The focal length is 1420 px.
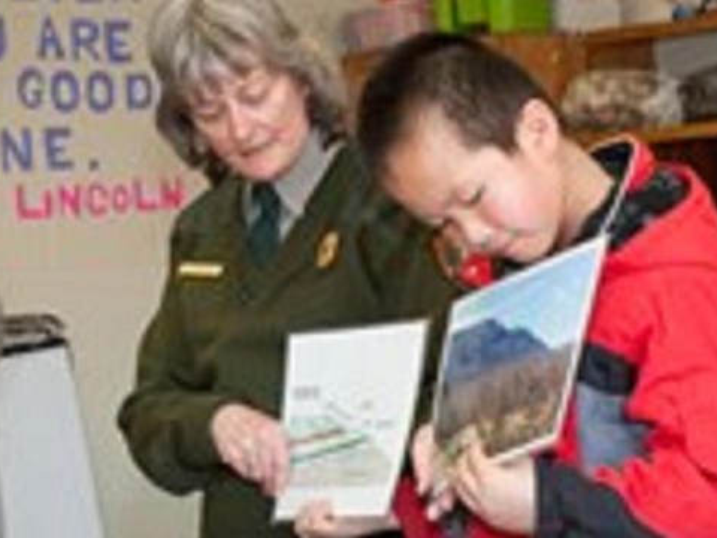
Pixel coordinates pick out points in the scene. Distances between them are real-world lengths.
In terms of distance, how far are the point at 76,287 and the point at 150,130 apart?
1.19ft

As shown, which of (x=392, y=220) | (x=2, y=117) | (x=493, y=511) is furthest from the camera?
(x=2, y=117)

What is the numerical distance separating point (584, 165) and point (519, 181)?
2.9 inches

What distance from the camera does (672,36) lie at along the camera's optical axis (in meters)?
2.72

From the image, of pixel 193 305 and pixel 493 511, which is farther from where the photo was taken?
pixel 193 305

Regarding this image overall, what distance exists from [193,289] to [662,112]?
1.36 m

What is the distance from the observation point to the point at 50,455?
2207mm

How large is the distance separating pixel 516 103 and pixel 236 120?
0.41 metres

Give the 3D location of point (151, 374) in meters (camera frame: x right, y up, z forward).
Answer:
(-0.22, -0.11, 1.52)

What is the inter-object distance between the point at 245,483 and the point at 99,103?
156 centimetres

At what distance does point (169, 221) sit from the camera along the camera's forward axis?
2945 mm

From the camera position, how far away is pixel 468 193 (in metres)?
1.01

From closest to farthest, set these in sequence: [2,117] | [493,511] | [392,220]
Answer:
[493,511] < [392,220] < [2,117]

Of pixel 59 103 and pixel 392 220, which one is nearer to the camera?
pixel 392 220

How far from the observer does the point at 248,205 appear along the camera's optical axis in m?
1.46

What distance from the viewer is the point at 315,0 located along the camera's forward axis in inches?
122

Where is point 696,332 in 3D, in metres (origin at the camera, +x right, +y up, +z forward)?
(0.22, -0.04, 0.93)

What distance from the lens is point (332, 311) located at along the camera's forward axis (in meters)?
1.35

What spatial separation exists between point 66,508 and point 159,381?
2.57 ft

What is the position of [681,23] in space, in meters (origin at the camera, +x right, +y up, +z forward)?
(0.58, 0.44, 2.55)

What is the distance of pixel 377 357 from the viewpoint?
46.3 inches

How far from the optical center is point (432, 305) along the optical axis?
1.27 meters
